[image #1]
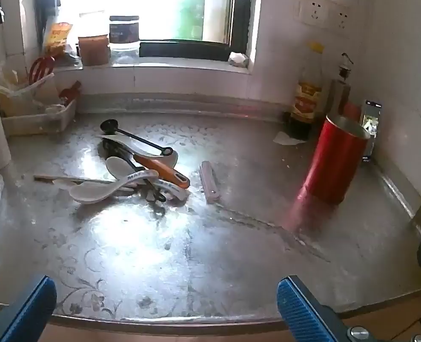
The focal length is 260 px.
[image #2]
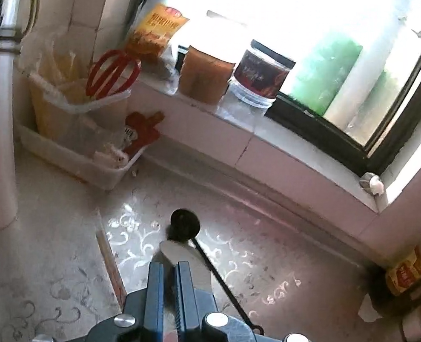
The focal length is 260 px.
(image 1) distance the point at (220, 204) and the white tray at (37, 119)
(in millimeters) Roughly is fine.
about 431 mm
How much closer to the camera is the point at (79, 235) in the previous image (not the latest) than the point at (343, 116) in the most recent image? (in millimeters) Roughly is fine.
344 mm
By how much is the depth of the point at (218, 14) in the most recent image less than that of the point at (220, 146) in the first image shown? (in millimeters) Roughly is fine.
207 mm
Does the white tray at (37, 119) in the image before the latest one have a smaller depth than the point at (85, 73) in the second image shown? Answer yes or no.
no
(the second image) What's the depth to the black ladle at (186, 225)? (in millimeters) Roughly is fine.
about 341 mm
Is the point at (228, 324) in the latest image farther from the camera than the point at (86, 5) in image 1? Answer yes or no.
no
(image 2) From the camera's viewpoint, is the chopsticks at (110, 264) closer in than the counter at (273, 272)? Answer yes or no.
yes
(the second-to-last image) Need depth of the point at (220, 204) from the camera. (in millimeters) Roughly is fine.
about 396 mm
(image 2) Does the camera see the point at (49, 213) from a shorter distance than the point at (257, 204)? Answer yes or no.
yes
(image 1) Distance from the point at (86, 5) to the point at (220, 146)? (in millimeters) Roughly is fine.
about 576 mm
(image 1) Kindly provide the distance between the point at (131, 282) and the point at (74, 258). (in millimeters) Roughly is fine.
about 79 mm
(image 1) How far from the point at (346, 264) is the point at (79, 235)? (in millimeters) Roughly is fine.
about 380 mm
